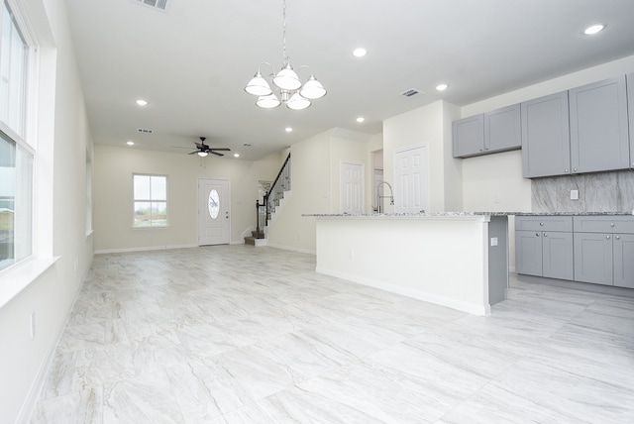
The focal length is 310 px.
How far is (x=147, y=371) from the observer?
6.41 feet

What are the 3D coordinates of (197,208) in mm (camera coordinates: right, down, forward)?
(-3750, -109, 9594)

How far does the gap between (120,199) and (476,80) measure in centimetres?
883

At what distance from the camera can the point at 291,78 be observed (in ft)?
8.47

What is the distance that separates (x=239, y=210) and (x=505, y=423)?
9.63 meters

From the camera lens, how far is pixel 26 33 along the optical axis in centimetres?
203

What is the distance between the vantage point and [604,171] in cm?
397

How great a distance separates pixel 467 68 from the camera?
13.7 feet

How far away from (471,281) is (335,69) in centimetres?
315

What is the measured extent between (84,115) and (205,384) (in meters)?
5.21

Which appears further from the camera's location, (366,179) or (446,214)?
(366,179)

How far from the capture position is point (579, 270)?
385cm

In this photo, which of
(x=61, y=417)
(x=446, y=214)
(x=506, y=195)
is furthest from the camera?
(x=506, y=195)

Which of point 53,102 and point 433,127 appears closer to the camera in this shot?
point 53,102

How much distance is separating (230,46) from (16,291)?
321cm

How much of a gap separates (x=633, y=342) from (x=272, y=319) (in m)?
2.88

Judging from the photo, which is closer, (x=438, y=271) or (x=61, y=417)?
(x=61, y=417)

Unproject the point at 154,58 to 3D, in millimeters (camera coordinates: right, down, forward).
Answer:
(-2032, -1909, 3809)

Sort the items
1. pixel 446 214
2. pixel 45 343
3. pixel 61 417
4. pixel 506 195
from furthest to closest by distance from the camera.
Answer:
pixel 506 195 > pixel 446 214 > pixel 45 343 > pixel 61 417

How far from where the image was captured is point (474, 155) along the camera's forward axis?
5.25 m

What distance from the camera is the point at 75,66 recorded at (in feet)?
12.2

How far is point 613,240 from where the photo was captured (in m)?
3.58

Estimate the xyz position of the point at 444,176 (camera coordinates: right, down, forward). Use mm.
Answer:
(2209, -610, 5301)
